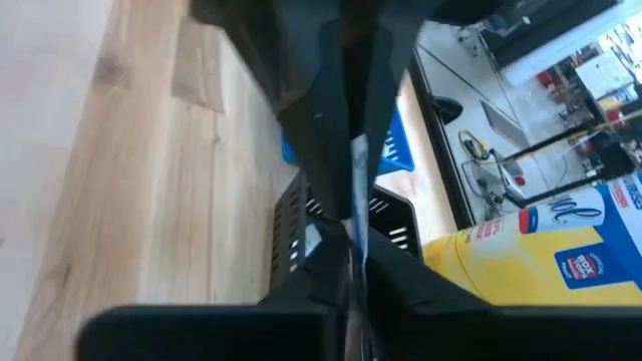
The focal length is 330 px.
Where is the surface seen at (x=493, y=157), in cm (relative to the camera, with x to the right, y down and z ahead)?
(180.3, -25.3, 340.1)

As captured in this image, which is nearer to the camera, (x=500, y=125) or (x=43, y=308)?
(x=43, y=308)

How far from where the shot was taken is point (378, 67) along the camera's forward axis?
0.307ft

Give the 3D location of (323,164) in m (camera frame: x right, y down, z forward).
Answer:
(0.001, -0.005, 0.087)

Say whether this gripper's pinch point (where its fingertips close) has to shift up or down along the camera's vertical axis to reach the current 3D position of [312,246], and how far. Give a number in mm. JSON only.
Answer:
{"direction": "down", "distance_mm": 28}

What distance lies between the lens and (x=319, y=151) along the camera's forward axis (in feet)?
0.28

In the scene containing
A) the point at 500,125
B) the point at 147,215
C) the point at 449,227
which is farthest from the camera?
the point at 500,125

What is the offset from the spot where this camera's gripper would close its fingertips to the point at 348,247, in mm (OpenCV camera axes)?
(-3, -1, -21)

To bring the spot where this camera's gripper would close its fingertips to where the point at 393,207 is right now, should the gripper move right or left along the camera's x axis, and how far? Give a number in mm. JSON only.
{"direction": "right", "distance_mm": 47}

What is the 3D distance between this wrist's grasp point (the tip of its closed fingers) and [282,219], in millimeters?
111

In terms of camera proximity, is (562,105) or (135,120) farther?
(562,105)

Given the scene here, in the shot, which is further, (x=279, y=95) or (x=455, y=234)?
(x=455, y=234)

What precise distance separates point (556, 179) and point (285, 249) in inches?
159.09

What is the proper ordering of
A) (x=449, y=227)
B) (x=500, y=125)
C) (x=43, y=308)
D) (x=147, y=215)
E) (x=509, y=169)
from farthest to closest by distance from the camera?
1. (x=500, y=125)
2. (x=509, y=169)
3. (x=449, y=227)
4. (x=147, y=215)
5. (x=43, y=308)

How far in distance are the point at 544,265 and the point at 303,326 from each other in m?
0.24

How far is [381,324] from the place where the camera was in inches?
3.07

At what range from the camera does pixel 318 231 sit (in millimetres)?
251

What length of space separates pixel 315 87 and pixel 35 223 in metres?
0.15

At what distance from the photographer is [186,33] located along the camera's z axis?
255mm

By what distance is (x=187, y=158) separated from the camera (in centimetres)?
21.0

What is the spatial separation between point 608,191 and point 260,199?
23.4cm

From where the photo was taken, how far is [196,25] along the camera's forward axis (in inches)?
10.45

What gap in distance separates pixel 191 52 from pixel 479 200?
3018mm

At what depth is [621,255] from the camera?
0.626 feet

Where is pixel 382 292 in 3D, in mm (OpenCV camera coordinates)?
(14, 26, 75)

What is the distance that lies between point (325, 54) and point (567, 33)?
5059mm

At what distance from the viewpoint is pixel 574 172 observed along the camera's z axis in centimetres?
331.4
